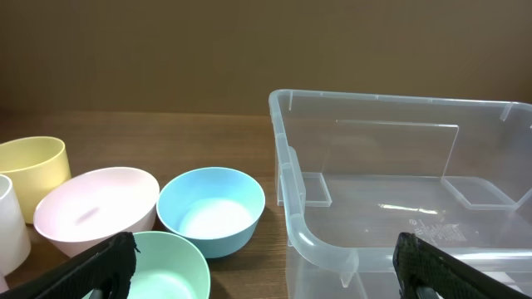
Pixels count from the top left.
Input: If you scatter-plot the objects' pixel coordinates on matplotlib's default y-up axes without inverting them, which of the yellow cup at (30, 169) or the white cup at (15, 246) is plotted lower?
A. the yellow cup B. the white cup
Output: A
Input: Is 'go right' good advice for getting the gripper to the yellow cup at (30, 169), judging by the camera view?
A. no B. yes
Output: A
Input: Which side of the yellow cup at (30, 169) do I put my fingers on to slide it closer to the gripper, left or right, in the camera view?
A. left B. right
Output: A
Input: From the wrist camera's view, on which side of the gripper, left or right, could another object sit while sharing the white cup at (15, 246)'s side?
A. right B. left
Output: B
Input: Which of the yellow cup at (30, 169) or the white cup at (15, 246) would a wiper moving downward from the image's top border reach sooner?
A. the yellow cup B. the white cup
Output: A
